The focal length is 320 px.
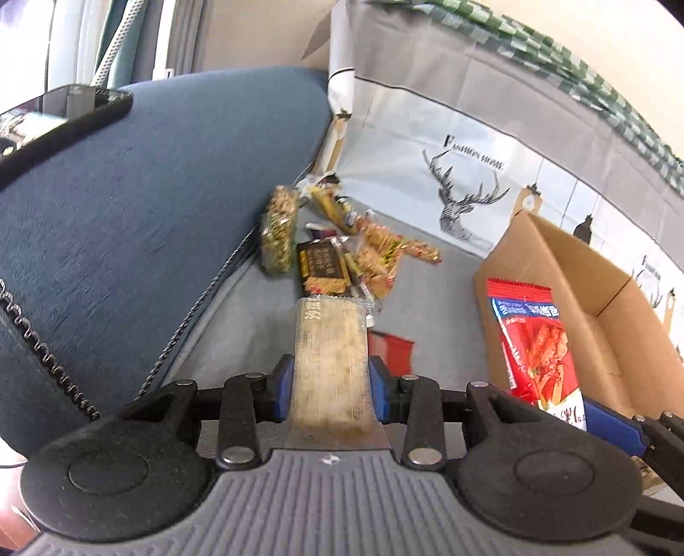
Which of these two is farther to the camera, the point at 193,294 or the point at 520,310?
the point at 193,294

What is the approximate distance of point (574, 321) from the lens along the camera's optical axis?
214 mm

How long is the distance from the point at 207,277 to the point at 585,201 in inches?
28.69

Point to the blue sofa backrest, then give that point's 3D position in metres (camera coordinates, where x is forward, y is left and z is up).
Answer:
(150, 205), at (0.142, 0.095, 0.042)

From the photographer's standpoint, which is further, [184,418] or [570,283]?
[570,283]

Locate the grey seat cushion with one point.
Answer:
(257, 325)

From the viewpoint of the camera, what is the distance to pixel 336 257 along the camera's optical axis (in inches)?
12.94

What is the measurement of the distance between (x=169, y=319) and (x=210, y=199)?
0.08m

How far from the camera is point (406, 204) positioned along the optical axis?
53.6 centimetres

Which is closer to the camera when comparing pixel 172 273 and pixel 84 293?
pixel 84 293

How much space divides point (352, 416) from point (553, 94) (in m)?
0.70

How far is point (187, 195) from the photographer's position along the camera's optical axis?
0.558 ft

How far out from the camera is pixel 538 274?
292 mm

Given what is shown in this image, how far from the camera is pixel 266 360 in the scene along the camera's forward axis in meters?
0.25

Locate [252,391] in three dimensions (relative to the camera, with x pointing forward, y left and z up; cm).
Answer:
(9.4, 2.5, -3.3)

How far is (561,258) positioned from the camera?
358 mm

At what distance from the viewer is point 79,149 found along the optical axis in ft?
0.36

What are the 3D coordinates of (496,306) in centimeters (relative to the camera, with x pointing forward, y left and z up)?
(14.3, -8.1, -1.0)

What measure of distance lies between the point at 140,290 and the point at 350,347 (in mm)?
110
